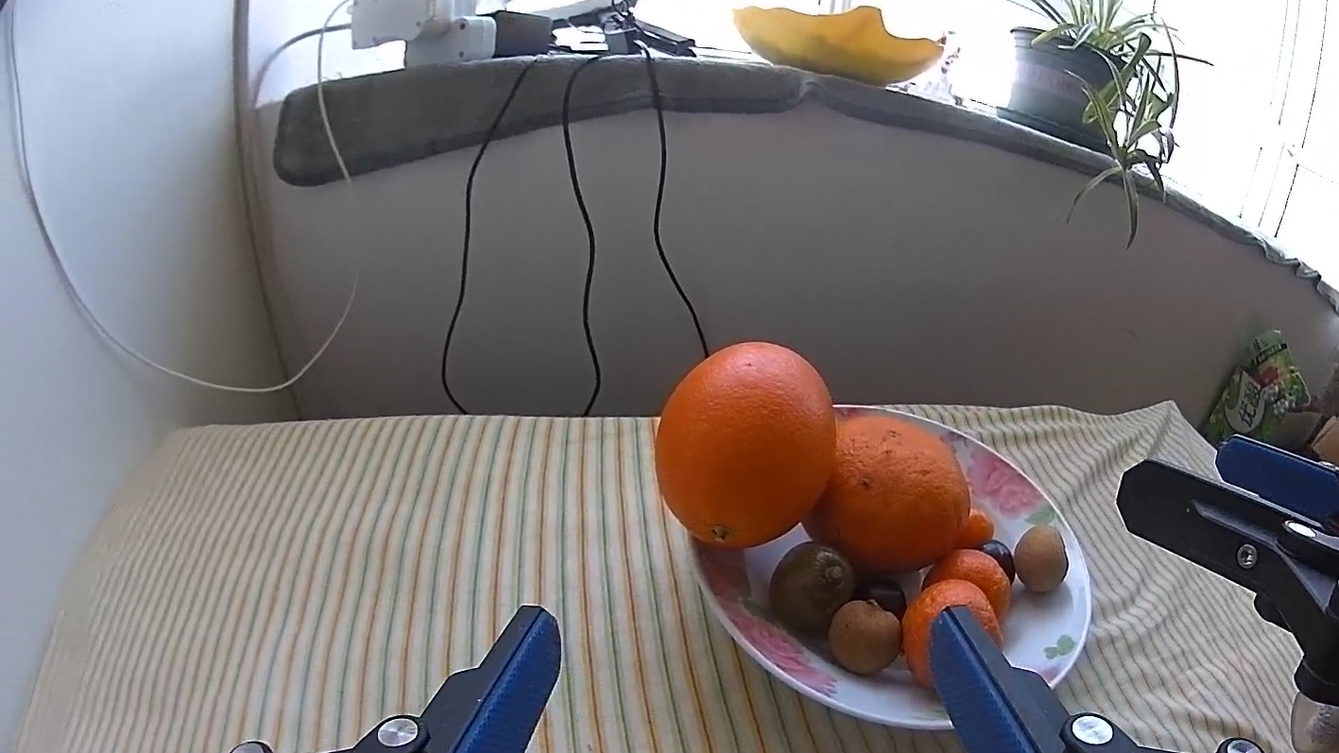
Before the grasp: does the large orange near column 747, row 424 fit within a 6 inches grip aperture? Yes.
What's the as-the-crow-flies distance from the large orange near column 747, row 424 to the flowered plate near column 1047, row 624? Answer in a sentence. Measured in 3D, the distance from the large orange near column 747, row 424 to the flowered plate near column 1047, row 624 is 150 millimeters.
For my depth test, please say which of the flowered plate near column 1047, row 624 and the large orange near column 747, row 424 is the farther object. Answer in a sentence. Depth comparison of the flowered plate near column 1047, row 624 and the large orange near column 747, row 424: the farther is the flowered plate.
